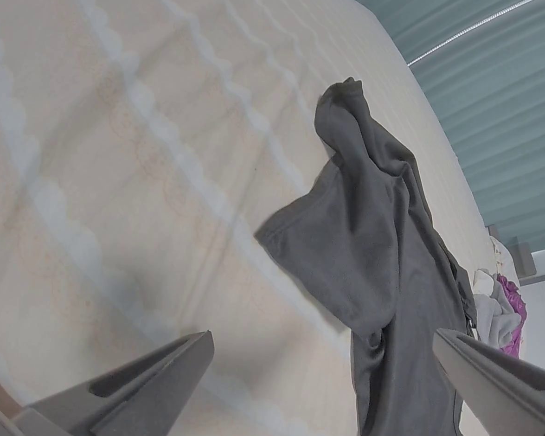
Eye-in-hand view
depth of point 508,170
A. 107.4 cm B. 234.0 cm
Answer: A
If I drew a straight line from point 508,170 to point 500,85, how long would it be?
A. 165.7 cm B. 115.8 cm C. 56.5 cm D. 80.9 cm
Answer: C
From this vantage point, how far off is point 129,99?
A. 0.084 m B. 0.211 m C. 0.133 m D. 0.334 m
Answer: C
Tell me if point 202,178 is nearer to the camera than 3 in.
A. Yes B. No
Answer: B
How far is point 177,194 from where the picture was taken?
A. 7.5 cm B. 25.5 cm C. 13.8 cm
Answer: C
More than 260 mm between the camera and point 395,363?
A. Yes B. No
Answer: B
